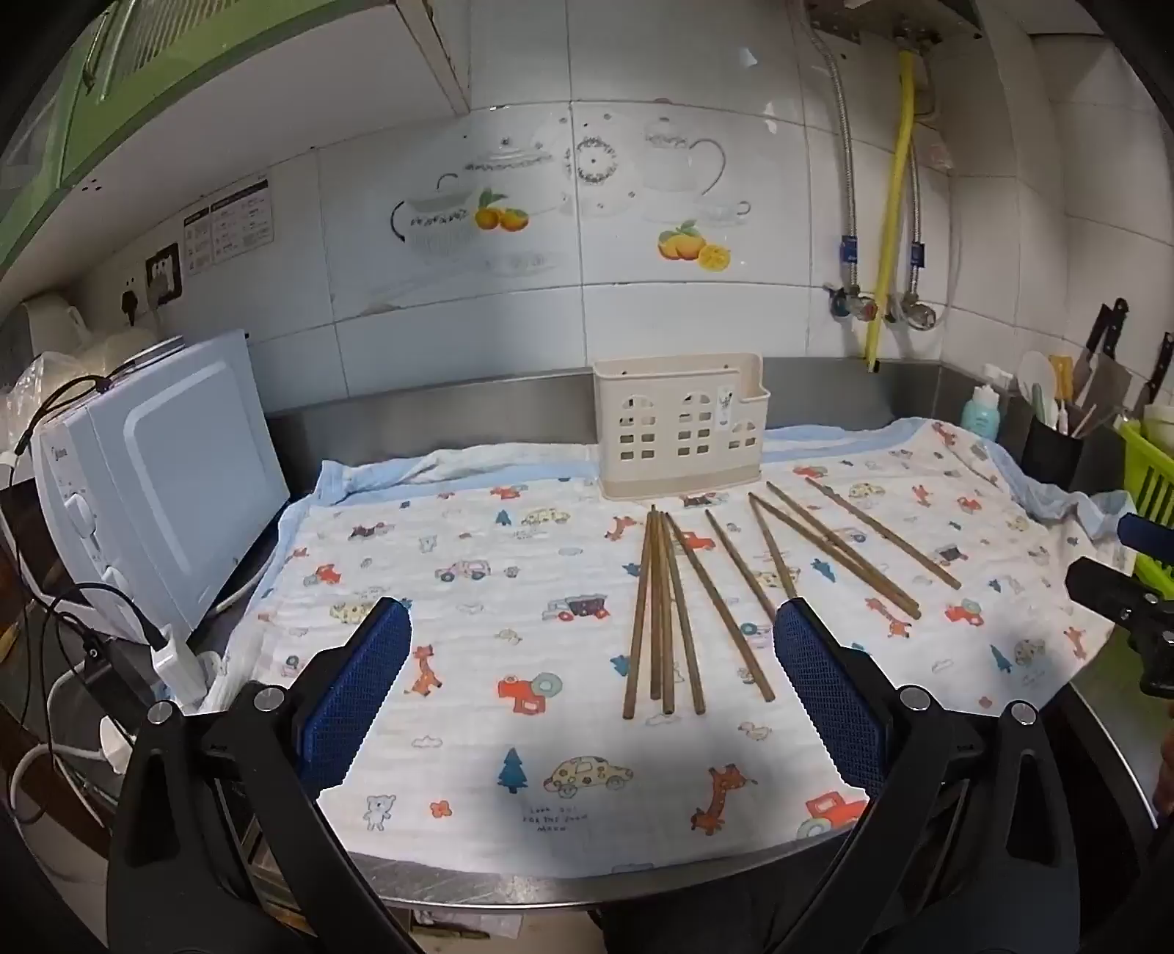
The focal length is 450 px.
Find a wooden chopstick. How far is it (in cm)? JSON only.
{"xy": [899, 541], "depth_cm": 38.5}
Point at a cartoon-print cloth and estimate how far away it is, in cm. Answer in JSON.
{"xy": [499, 756], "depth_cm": 23.7}
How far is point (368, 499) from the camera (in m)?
0.52
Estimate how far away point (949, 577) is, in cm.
32.4
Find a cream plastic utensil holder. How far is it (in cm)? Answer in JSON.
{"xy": [682, 422], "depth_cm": 46.4}
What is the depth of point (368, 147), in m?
0.40
